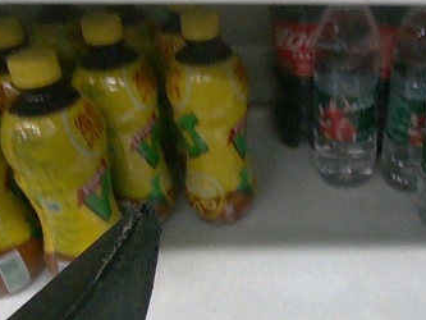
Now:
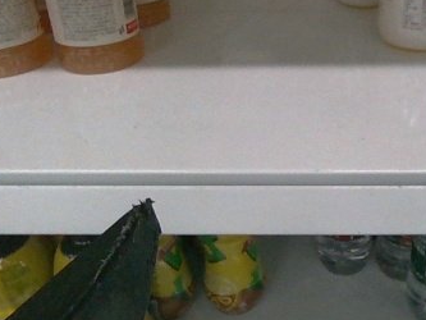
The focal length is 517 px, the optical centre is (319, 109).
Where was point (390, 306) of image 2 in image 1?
[399, 217]
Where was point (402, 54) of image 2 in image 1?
out of view
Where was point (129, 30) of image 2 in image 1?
out of view
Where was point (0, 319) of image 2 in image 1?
out of view
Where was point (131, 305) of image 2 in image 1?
on the gripper
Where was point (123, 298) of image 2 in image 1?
on the gripper
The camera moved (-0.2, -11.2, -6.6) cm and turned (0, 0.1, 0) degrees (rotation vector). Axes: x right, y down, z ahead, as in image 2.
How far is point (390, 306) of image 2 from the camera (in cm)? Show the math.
Match in image 1: (399, 217)
Lens distortion: small
With the camera's turn undone = (399, 217) rotated by (0, -0.1, 0) degrees = (398, 217)
Parallax in y = 217 − 306 = -89 px
Pixels from centre = 217 − 109 = 108 px
Depth = (focal length × move down − pixels from centre × move ahead) ÷ parallax = (517 × (-11.2) − 108 × (-6.6)) ÷ (-89) = (-5790.4 − (-712.8)) ÷ (-89) = -5077.6 ÷ (-89) = 57.1 cm
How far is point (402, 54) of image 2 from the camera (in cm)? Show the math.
Match in image 1: out of view, so can't triangulate
Depth by eye ≈ 41.9 cm
